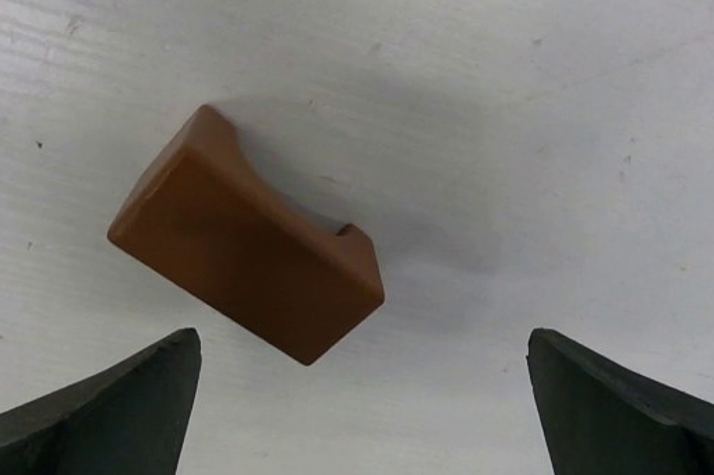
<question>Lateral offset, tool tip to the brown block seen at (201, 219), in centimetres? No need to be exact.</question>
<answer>3 centimetres left</answer>
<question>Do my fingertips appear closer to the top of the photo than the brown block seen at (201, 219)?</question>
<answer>no</answer>
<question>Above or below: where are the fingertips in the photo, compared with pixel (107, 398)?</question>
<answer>above</answer>
